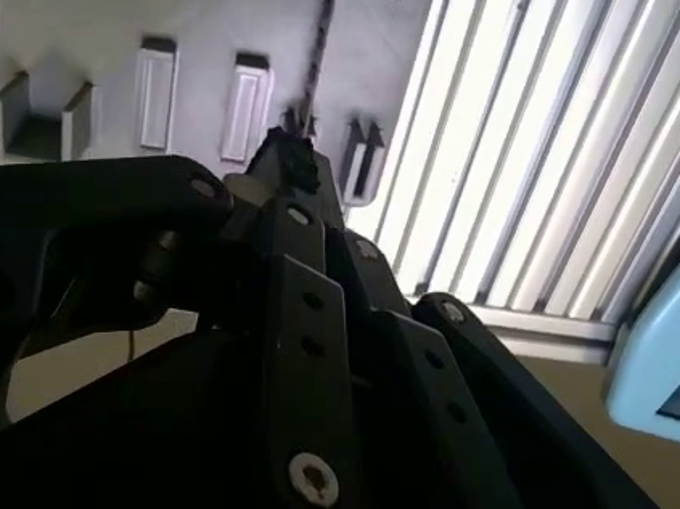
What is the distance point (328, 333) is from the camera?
0.09 meters

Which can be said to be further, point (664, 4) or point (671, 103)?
point (671, 103)

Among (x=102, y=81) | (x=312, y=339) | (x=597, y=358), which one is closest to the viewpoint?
(x=312, y=339)

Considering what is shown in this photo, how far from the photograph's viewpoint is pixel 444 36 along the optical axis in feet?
1.05

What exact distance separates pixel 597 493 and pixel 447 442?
0.03 m

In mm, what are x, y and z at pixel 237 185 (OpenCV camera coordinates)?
(-21, -14, 128)

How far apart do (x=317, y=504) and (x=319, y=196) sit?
0.291 feet

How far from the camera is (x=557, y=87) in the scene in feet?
1.12

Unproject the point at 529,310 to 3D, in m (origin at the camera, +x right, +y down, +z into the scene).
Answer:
(0.121, 0.036, 0.430)

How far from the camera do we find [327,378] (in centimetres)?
8.0

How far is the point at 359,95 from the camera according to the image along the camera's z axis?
1.068 feet

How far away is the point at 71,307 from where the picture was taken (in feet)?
0.31

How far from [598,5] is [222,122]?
19.7 cm

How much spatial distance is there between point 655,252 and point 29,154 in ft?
1.19

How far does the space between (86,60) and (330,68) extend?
12.3cm

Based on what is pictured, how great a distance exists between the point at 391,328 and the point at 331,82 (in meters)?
0.24

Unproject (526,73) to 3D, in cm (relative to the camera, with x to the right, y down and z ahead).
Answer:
(9.7, -9.5, 33.5)

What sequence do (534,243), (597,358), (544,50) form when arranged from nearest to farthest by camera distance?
(544,50) → (534,243) → (597,358)

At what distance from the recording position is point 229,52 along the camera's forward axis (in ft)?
1.00

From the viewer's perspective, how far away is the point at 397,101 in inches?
12.99

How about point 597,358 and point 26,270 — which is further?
point 597,358

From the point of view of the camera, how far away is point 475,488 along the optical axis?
7.5 cm

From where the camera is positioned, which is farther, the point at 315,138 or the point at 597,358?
the point at 597,358
